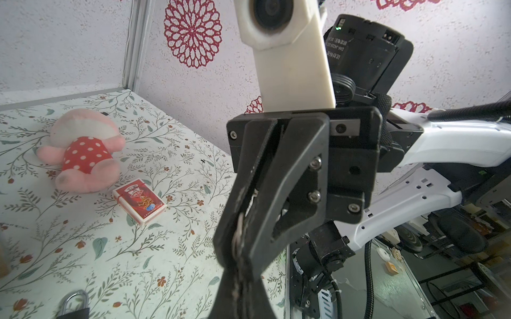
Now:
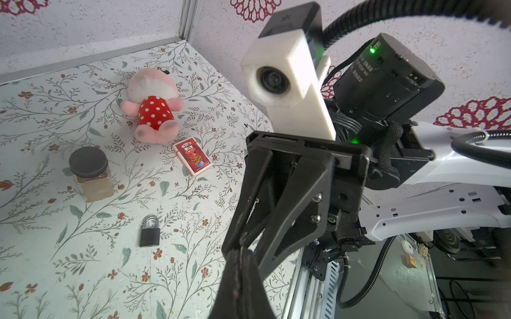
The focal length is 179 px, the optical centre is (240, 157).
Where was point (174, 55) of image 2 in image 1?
[117, 102]
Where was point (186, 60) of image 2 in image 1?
[130, 106]
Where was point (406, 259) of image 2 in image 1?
[386, 266]
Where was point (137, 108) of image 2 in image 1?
[62, 153]
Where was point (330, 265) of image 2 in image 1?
[321, 295]
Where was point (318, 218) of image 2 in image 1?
moved
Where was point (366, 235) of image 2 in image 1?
[348, 245]
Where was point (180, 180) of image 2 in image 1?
[124, 232]
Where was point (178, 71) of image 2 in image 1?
[121, 116]
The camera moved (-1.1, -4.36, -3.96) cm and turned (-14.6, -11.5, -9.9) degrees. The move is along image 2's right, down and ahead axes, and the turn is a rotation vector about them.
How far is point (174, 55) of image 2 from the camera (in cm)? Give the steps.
Same point in image 1: (117, 102)
Lens distortion: small, but non-square pixels can throw off triangulation
Depth ≈ 61.3 cm
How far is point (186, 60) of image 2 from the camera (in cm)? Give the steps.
Same point in image 1: (130, 106)
Lens distortion: small, but non-square pixels can throw off triangulation
Depth ≈ 62.8 cm
